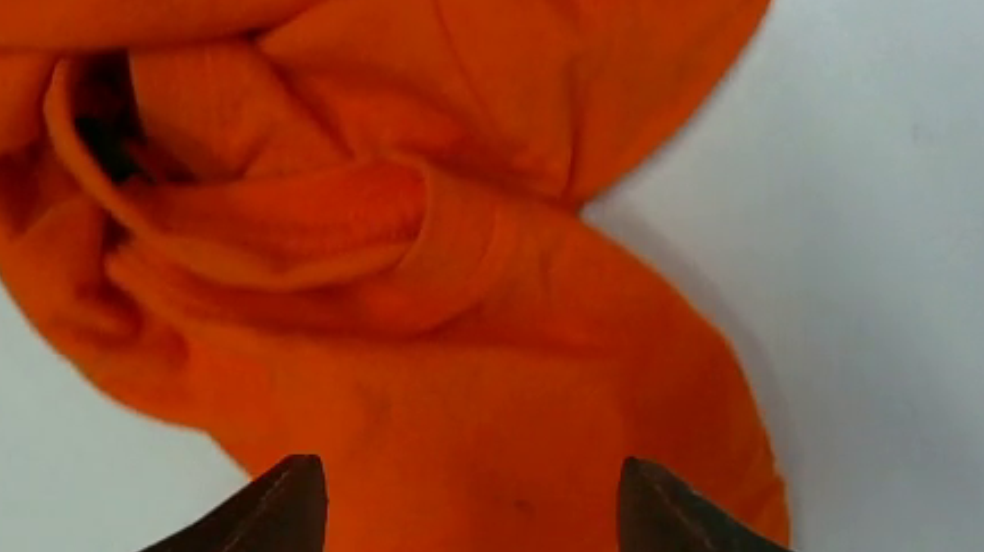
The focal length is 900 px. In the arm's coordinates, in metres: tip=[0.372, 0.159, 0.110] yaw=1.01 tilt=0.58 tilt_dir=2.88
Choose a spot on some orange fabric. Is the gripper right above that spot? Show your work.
Orange fabric: pixel (407, 30)
Going straight down, the gripper lands at: (531, 342)
Error right in the image ≈ -0.025 m
Error up in the image ≈ 0.073 m
Image right, in the arm's axes = (cos(yaw), sin(yaw)) = (cos(1.01), sin(1.01)) = (0.532, 0.847)
Image up, in the arm's axes = (-sin(yaw), cos(yaw)) = (-0.847, 0.532)
Move = error right × image right + error up × image up = -0.025 × (0.532, 0.847) + 0.073 × (-0.847, 0.532) = (-0.075, 0.018) m
New position = tip + move = (0.372, 0.159) + (-0.075, 0.018) = (0.297, 0.177) m
Length of the move = √((-0.075)² + 0.018²) = 0.077 m
Lined up (within 0.02 m)? 0.077 ≥ 0.02, so no
